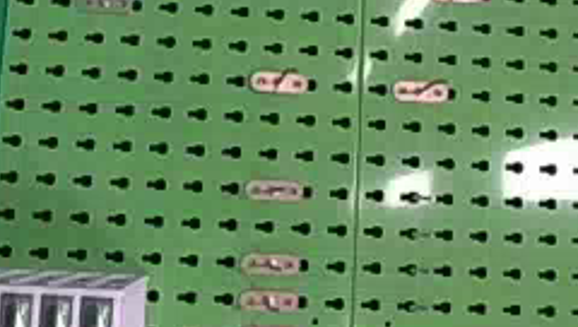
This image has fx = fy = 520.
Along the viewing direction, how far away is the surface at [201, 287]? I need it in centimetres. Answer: about 69.2 cm
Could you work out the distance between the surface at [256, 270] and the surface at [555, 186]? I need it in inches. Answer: about 17.2 in
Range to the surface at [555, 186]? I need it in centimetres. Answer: about 74.6 cm
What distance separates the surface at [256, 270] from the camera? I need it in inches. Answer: about 27.6 in
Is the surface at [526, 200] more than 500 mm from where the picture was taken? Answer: yes
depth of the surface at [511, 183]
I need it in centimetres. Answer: about 74.1 cm
